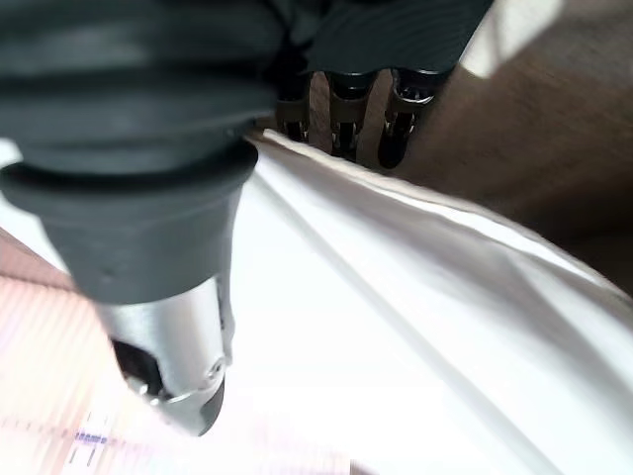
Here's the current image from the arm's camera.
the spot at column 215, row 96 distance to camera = 4.7 cm
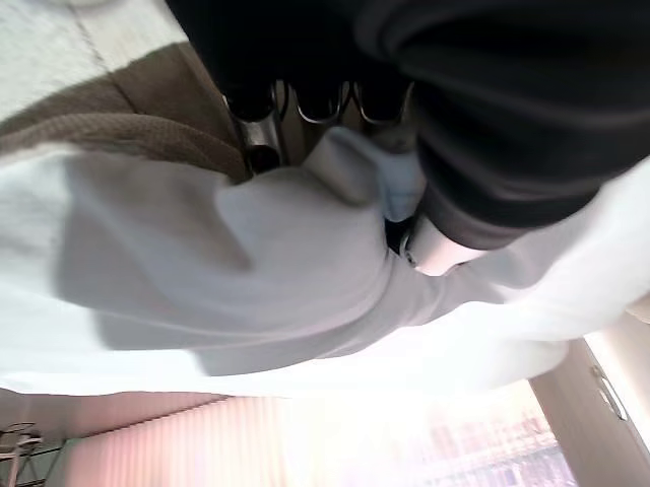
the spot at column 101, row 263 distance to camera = 9.0 cm
